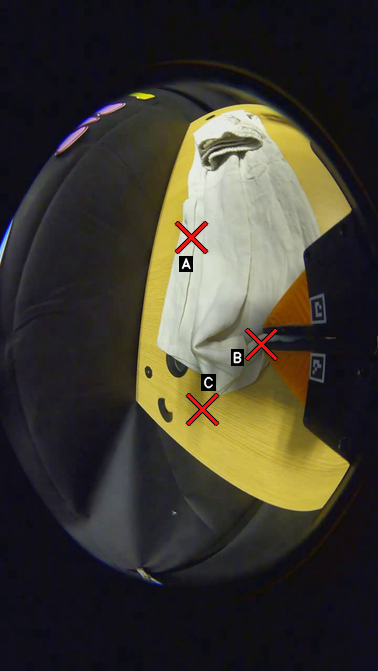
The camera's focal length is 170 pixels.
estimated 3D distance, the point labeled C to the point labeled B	12 centimeters
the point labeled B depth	14 centimeters
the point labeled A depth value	21 centimeters
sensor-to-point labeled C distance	20 centimeters
